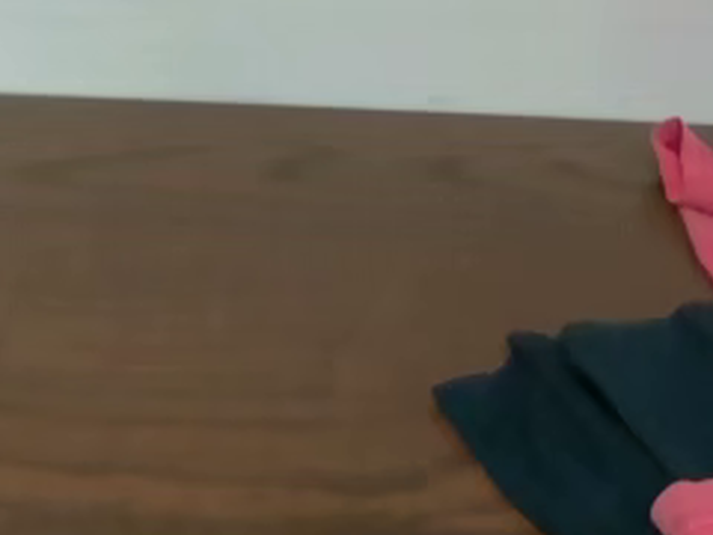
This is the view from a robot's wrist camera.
> the depth at the navy garment seen at column 646, row 429 in centimetres? Digits only.
34.3
> i need the depth for the spot at column 188, row 248
(in centimetres) Digits only.
45.8
> Tell me how far into the scene the spot at column 123, row 408 sits, measured from the camera. (in centimetres) Digits only.
36.2
> What's the straight distance from the navy garment seen at column 646, row 429 over to the spot at column 390, row 16 in centimetres? Digits only.
32.1
> Need the farther of the spot at column 652, row 453 and the spot at column 518, row 16 from the camera.
spot at column 518, row 16
